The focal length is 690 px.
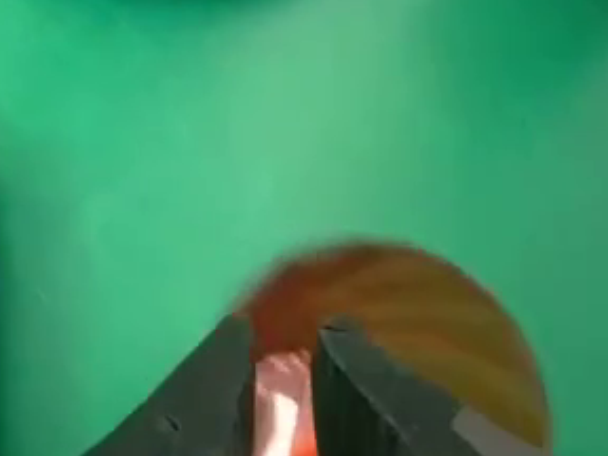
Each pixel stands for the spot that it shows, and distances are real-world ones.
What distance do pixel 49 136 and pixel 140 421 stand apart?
9.38 inches

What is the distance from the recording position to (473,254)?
29.8cm

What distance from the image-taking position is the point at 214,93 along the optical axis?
0.990 feet

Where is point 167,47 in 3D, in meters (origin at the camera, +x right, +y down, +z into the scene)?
(-0.062, -0.082, 0.304)

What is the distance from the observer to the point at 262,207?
291mm

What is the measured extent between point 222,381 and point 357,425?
0.65 inches

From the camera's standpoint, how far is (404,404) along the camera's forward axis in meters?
0.075

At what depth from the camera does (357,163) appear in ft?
0.996

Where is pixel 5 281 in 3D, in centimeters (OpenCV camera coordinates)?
(-11.8, 2.1, 25.8)

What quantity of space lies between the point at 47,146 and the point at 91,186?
2.6 cm

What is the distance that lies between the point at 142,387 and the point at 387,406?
19.9 centimetres

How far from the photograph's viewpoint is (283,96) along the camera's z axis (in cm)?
30.8

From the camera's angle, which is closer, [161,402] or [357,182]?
[161,402]

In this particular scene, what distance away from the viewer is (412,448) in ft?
0.217

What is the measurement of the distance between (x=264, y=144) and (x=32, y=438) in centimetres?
15.2

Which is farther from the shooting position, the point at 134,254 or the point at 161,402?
the point at 134,254

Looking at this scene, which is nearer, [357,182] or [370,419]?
[370,419]

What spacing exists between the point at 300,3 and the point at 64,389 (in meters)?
0.202

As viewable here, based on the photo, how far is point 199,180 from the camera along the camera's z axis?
0.290 m

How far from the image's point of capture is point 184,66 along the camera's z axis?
30.3 centimetres

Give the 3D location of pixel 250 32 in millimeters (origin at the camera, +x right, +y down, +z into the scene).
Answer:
(-25, -90, 313)
